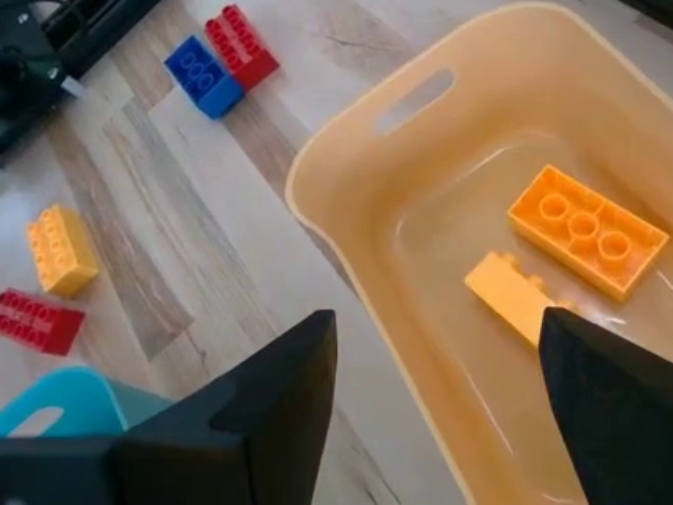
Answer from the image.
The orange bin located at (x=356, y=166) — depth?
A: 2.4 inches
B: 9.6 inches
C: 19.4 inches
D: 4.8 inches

B

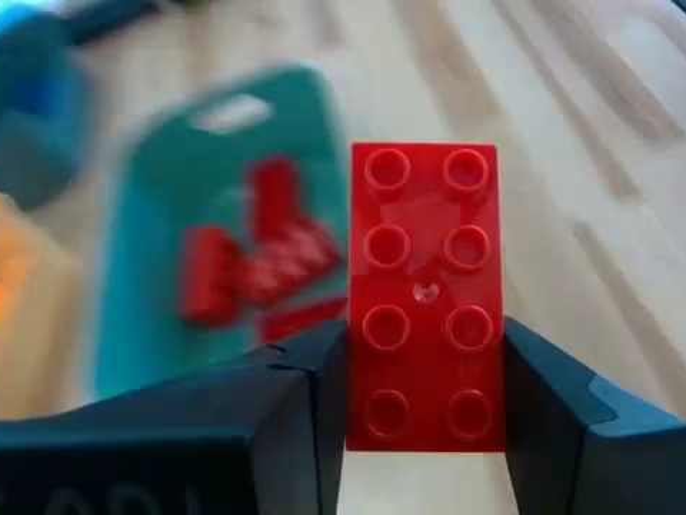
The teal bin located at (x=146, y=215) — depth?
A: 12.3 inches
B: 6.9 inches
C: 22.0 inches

A

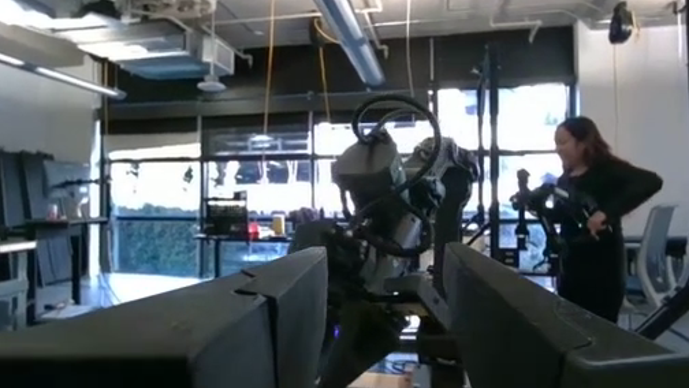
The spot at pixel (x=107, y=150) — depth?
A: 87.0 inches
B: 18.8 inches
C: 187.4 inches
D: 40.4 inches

C

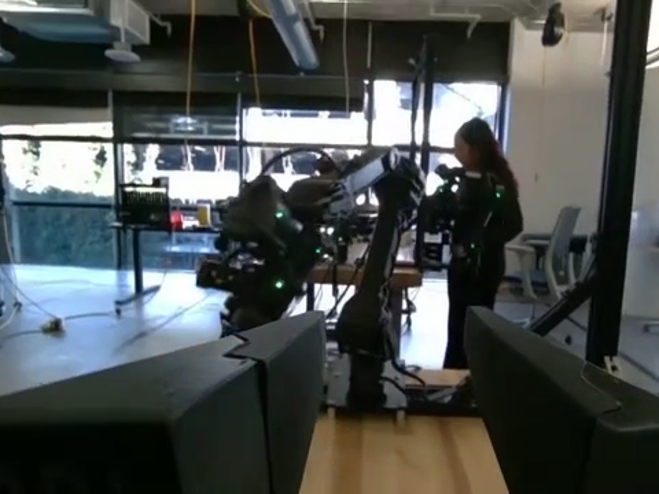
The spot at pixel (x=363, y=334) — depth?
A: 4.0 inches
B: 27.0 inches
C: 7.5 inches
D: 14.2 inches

B

